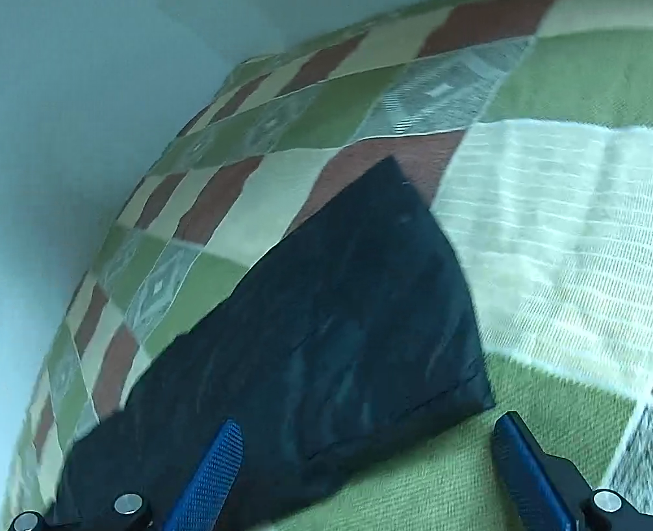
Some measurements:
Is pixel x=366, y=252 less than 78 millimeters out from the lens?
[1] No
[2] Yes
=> 1
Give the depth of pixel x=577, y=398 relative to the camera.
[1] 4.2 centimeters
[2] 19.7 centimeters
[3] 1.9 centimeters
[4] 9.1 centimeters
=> 4
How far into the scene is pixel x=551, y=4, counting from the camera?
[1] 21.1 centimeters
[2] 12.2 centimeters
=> 1
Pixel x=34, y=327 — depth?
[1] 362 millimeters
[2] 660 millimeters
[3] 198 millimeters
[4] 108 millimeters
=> 2
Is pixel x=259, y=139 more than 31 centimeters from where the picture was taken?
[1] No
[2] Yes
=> 2
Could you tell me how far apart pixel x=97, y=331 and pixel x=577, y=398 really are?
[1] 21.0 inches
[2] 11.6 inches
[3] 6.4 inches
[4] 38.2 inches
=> 1
